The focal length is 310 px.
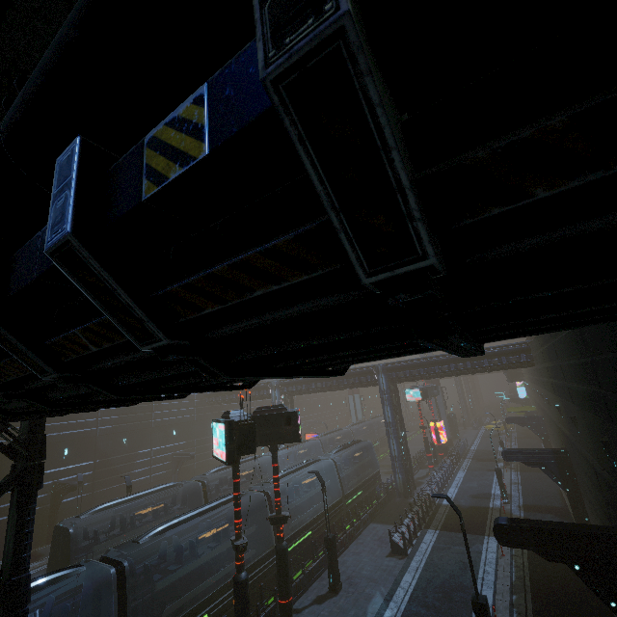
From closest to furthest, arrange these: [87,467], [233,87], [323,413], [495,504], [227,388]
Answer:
[233,87] → [227,388] → [495,504] → [87,467] → [323,413]

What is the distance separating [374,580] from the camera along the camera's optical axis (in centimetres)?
1655

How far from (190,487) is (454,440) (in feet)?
149

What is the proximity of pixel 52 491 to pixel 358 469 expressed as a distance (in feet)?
92.3

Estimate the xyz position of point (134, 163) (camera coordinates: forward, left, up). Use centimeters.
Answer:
(137, 77, 64)

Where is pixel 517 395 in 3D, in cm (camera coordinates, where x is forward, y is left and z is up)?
(6931, -4689, -1960)

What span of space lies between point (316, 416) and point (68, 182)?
229ft

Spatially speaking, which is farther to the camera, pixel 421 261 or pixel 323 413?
pixel 323 413

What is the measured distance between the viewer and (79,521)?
25453 millimetres

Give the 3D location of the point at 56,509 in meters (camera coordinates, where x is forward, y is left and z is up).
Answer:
(27.39, 22.38, -17.85)

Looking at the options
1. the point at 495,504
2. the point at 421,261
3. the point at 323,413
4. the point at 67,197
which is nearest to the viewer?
the point at 421,261

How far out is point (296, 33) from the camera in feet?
2.40

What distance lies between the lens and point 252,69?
1.01 m

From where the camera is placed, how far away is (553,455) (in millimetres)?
19297

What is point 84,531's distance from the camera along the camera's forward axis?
17188 millimetres

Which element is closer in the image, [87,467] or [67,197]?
[67,197]

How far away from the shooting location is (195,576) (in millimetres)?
15633

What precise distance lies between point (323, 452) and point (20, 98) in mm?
38414

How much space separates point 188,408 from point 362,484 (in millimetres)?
25708

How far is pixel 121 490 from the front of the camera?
3272cm

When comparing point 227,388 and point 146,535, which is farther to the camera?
point 146,535

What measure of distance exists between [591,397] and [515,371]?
4269 centimetres

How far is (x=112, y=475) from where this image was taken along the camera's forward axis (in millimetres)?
32500
